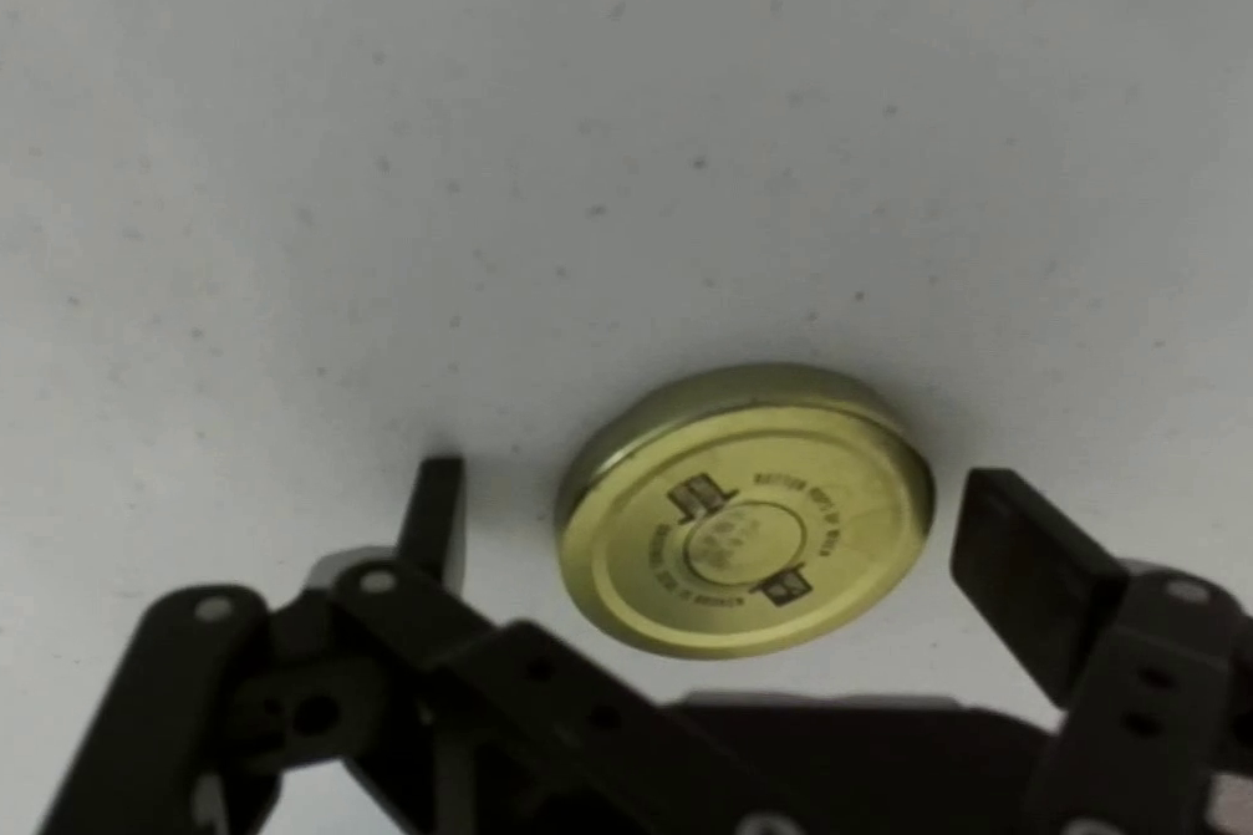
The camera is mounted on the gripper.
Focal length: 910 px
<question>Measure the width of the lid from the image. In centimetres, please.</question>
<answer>Width-wise, the lid comes in at 6.5 cm.</answer>
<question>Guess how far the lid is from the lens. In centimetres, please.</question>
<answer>Measured from the camera, the lid is 15.5 cm away.</answer>
